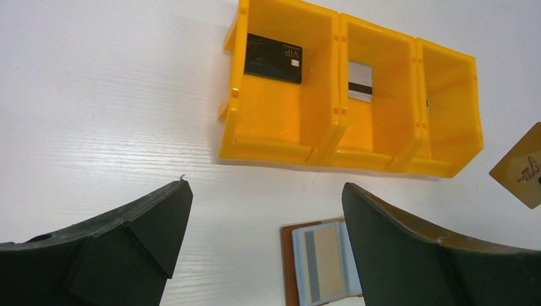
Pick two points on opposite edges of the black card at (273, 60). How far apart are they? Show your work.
Actual size ≈ 5.4 cm
Opposite edges: (270, 79), (278, 40)
Size in pixels = sqrt((278 - 270)^2 + (79 - 40)^2) = 40 px
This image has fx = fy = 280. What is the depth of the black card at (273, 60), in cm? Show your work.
Distance from the camera = focal length * actual size / size in pixels = 280 * 5.4 / 40 = 37.8 cm
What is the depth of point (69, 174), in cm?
26.8
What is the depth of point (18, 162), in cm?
25.5
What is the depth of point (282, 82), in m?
0.364
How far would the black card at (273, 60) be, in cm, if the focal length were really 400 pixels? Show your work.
Distance from the camera = focal length * actual size / size in pixels = 400 * 5.4 / 40 = 54.0 cm
